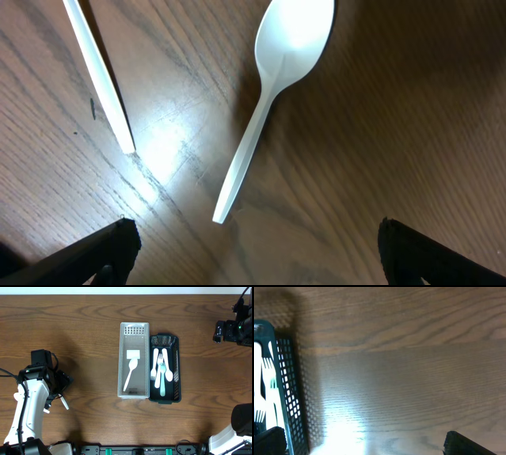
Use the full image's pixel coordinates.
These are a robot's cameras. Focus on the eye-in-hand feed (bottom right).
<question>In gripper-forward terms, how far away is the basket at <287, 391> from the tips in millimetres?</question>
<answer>174 millimeters.</answer>
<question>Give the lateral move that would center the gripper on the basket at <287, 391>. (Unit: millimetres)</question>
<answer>127 millimeters left.</answer>
